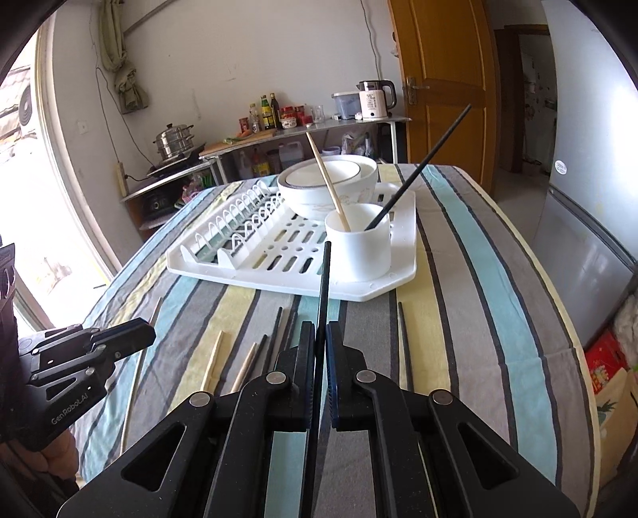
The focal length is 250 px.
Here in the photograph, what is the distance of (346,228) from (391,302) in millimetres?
93

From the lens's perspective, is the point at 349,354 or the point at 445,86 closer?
the point at 349,354

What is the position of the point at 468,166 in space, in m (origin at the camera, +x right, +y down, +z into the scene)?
(1.099, -0.733, 1.425)

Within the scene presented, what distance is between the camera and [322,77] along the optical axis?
4.274 feet

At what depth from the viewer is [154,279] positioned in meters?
0.358

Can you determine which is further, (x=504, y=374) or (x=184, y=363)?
(x=184, y=363)

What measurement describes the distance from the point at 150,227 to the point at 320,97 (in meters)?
1.461

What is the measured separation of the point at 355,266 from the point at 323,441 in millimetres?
167

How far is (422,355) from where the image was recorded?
193 millimetres

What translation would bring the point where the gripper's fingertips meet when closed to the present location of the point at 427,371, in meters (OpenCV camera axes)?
(0.093, 0.051, 0.051)

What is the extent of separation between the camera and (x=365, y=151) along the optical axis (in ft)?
5.050

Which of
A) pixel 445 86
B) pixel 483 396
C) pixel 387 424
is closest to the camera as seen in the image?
pixel 387 424

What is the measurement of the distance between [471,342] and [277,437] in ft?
0.619

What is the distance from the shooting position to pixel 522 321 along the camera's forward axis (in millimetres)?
186

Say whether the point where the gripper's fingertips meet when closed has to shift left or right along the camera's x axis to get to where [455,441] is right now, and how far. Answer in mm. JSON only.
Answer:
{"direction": "right", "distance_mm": 37}

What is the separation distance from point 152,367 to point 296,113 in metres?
1.651

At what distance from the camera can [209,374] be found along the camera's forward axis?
20.9cm

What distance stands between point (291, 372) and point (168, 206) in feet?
5.642

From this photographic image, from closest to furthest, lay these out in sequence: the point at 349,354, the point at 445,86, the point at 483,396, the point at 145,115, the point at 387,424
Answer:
1. the point at 387,424
2. the point at 349,354
3. the point at 483,396
4. the point at 445,86
5. the point at 145,115

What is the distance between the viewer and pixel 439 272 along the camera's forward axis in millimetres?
265

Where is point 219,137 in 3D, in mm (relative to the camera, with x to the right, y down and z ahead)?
(-703, -942, 1499)

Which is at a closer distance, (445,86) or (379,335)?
(379,335)

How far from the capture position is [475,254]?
0.906 feet

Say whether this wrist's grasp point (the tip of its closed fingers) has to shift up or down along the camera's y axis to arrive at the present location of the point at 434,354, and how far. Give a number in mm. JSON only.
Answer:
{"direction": "down", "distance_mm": 41}

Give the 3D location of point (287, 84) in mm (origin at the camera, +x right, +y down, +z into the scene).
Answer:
(-202, -1242, 1318)

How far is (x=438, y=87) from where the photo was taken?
1.064m

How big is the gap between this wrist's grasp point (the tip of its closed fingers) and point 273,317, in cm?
13.7
